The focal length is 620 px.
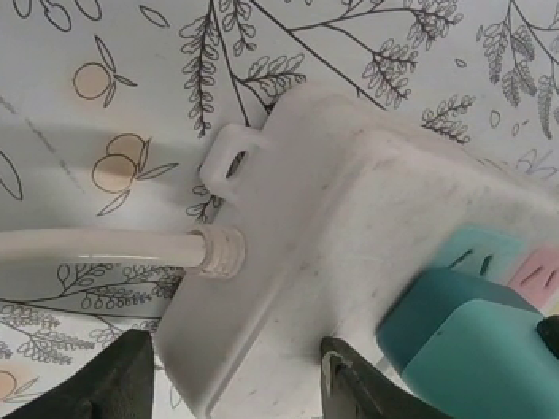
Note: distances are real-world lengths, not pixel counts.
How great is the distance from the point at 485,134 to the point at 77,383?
0.452 feet

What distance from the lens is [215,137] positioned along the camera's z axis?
0.442 ft

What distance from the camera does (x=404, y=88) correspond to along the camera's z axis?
0.521 feet

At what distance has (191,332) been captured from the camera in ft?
0.47

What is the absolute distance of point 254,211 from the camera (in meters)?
0.13

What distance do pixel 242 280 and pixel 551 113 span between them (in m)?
0.12

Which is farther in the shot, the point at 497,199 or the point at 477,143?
the point at 477,143

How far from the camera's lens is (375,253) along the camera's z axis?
13.6 centimetres

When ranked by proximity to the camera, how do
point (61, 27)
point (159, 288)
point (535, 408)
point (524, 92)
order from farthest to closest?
point (524, 92) > point (159, 288) > point (535, 408) > point (61, 27)

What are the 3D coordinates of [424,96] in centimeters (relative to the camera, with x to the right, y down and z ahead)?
(3.7, -2.9, 16.5)

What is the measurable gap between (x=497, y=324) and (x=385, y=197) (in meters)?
0.04

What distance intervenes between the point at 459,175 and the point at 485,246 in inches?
1.20

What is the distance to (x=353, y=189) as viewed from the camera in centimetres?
12.1

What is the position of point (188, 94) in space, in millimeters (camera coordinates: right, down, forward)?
(-18, -23, 125)

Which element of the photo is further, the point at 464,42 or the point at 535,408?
the point at 464,42

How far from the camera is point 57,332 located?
0.14 m

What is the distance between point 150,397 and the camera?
0.464 feet
